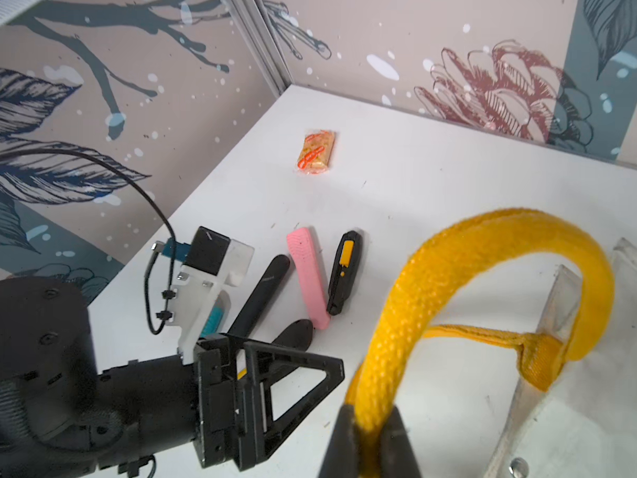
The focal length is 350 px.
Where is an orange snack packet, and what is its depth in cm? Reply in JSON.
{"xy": [312, 163], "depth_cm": 56.4}
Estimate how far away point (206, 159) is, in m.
0.70
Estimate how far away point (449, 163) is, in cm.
51.1
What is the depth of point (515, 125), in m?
0.54
